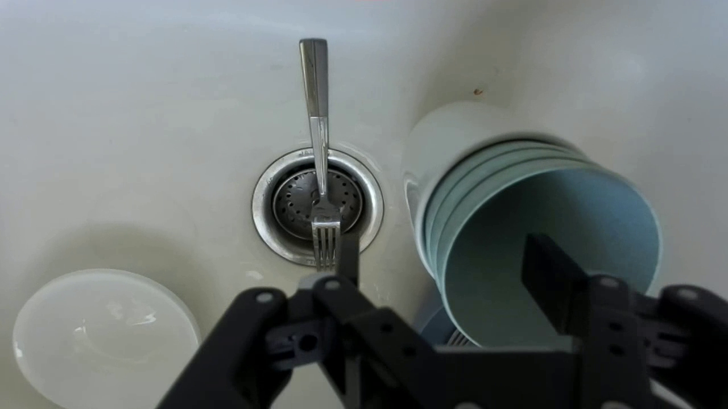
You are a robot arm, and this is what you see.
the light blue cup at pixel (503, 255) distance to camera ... 22.9 centimeters
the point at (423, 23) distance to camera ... 30.2 centimeters
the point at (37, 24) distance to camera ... 27.8 centimeters
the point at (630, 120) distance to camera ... 34.3 centimeters
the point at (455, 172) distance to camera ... 19.0 centimeters
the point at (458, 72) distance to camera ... 31.9 centimeters
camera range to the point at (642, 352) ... 8.7 centimeters
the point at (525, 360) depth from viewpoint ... 9.2 centimeters
